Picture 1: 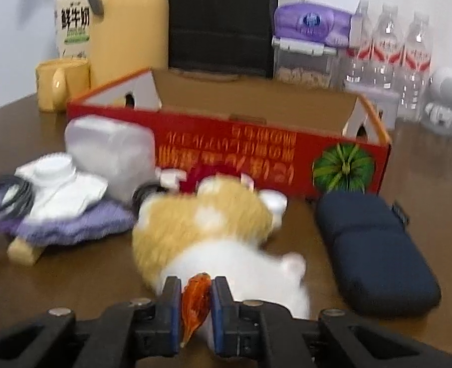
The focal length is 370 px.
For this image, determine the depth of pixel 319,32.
22.7 inches
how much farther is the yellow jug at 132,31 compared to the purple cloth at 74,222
11.4 inches
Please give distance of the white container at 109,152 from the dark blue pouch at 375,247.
8.7 inches
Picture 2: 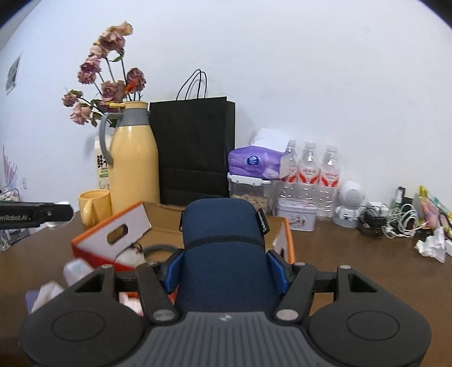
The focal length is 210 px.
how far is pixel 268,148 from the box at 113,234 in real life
16.4 inches
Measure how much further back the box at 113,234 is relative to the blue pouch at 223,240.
9.8 inches
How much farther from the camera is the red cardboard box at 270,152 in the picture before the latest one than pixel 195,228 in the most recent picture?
7.8 inches
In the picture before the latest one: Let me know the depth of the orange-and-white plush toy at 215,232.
8.2 inches
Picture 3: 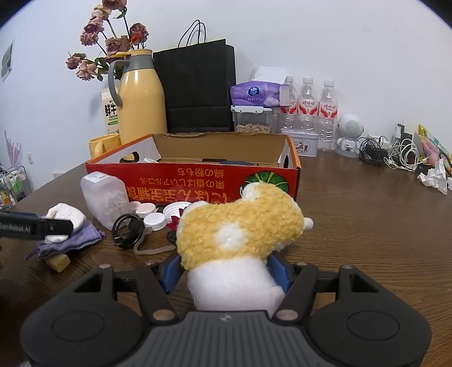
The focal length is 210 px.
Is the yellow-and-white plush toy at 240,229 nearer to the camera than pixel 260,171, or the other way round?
the yellow-and-white plush toy at 240,229
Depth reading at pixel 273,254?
4.9 inches
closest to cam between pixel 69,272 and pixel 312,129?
pixel 69,272
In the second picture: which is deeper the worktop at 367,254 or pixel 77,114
pixel 77,114
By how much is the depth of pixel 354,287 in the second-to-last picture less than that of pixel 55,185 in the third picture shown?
13.6 inches
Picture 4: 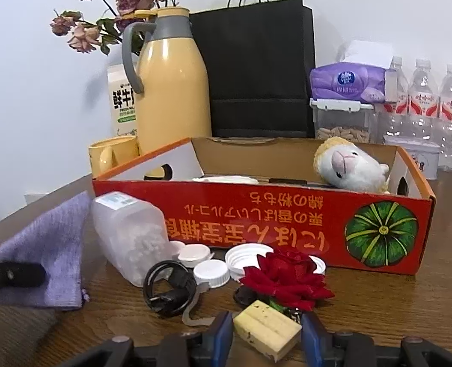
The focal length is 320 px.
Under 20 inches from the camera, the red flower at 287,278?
yes
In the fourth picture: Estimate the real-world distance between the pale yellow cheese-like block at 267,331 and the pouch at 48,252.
7.3 inches
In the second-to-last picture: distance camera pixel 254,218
5.0 inches
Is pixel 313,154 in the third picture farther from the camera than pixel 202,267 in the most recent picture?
yes
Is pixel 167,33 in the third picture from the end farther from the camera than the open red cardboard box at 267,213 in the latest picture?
yes
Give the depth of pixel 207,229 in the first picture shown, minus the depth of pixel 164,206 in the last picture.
-3.4 inches
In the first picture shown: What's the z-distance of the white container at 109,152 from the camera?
11.8 inches
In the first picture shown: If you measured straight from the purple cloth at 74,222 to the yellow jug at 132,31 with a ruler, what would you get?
15.7 inches
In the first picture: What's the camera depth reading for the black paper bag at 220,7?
24.8 inches
